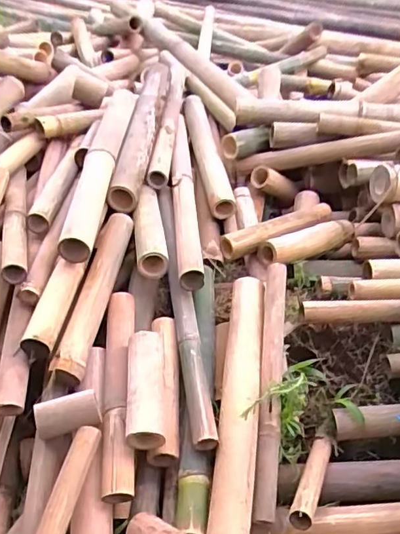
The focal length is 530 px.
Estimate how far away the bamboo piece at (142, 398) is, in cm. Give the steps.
Edges: (145, 330), (144, 450)
Real span: about 20.9 cm
Apparent span = sqrt((145 - 144)^2 + (450 - 330)^2) = 120 px
Distance from the camera = focal length * real span / apparent span = 530 * 20.9 / 120 = 92.3 cm
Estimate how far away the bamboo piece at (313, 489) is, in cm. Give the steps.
Edges: (327, 435), (296, 529)
Real span: about 17.0 cm
Apparent span = sqrt((327 - 296)^2 + (529 - 435)^2) = 99 px
Distance from the camera = focal length * real span / apparent span = 530 * 17.0 / 99 = 91.0 cm
